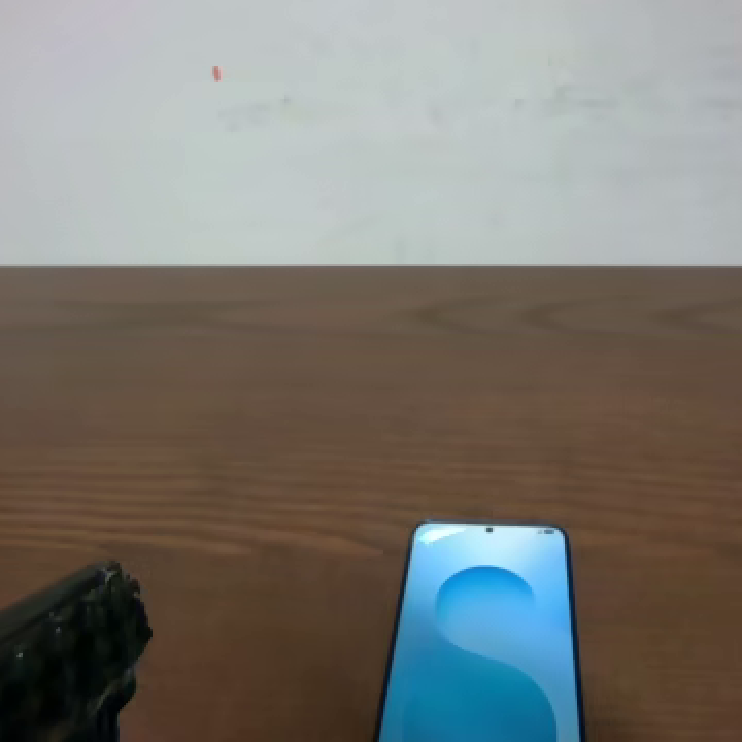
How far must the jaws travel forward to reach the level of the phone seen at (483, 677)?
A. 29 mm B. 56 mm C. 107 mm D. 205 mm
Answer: C.
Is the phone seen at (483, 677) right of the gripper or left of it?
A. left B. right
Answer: B.
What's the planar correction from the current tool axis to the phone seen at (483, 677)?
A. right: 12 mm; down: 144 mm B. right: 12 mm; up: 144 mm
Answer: A.
